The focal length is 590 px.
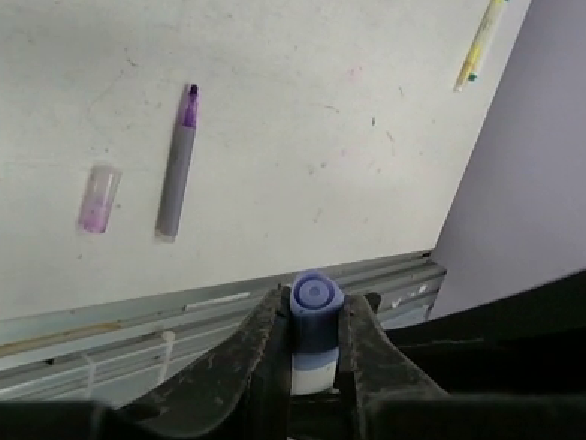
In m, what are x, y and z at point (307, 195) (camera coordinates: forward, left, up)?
(0.518, -0.013, 0.021)

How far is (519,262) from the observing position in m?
0.798

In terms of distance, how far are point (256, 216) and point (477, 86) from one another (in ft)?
1.211

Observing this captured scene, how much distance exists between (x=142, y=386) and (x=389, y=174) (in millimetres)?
322

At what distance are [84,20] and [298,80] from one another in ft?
0.585

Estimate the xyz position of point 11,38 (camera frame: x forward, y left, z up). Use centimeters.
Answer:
(28.2, 12.9, 8.3)

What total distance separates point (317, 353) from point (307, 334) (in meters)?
0.011

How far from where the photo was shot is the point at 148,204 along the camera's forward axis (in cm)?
38.5

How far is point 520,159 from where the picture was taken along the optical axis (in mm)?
781

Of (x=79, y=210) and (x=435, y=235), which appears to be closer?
(x=79, y=210)

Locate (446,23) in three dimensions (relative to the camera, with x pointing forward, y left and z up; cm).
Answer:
(57.9, -15.3, 19.6)

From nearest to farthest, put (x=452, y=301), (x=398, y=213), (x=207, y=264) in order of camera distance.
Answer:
(x=207, y=264) < (x=398, y=213) < (x=452, y=301)

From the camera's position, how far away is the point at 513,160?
787 millimetres

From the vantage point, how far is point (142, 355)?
1.466 feet

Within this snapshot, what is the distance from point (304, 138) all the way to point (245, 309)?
0.545ft

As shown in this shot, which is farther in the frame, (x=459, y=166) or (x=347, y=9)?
(x=459, y=166)

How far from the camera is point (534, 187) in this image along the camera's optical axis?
77.4cm

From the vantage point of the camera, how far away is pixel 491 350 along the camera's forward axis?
16.6cm

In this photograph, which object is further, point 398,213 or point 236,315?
point 398,213

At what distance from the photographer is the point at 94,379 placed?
1.374 feet

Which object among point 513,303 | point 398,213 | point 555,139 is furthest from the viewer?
point 555,139

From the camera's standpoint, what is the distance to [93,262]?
0.370 meters

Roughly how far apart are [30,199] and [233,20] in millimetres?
162
